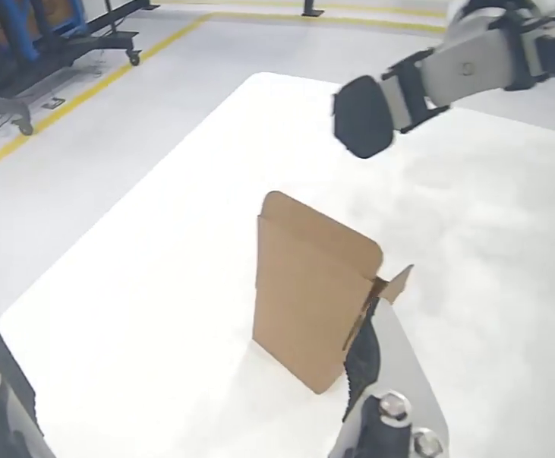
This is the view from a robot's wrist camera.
For this image, determine the depth of the point at (250, 22). No need to be exact.
Answer:
3082 millimetres
For this image, determine the depth of the point at (15, 164). No need to be exact.
Answer:
1614 millimetres
For this image, determine the depth of the point at (306, 225). No need to be exact.
Answer:
221 millimetres
For this image, determine the depth of the point at (137, 450). No need to be exact.
Answer:
255 millimetres
For this image, determine the depth of the point at (360, 130). No need to be exact.
Answer:
316 millimetres
For this image, determine the depth of the point at (226, 144). No need to be exact.
Answer:
600 millimetres
Check whether the distance from the camera to the point at (273, 339) exceeds 230 millimetres. Answer yes or no.
Answer:
Yes
